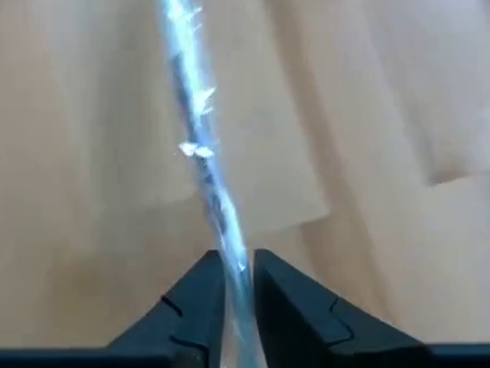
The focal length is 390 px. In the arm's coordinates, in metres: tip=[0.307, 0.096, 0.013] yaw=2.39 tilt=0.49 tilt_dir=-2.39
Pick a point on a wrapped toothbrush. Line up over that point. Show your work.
Wrapped toothbrush: at (236, 269)
Spot straight below the gripper: (242, 267)
Error right in the picture ≈ -0.001 m
Error up in the picture ≈ 0.000 m
Picture right, in the arm's axes = (cos(yaw), sin(yaw)) = (cos(2.39), sin(2.39)) = (-0.731, 0.683)
Picture up, in the arm's axes = (-sin(yaw), cos(yaw)) = (-0.683, -0.731)
Move = error right × picture right + error up × picture up = -0.001 × (-0.731, 0.683) + 0.000 × (-0.683, -0.731) = (0.001, -0.001) m
Target = tip + move = (0.307, 0.096) + (0.001, -0.001) = (0.308, 0.095) m
Distance to move = √(0.001² + (-0.001)²) = 0.001 m
Already lined up (within 0.02 m)? 0.001 < 0.02, so yes
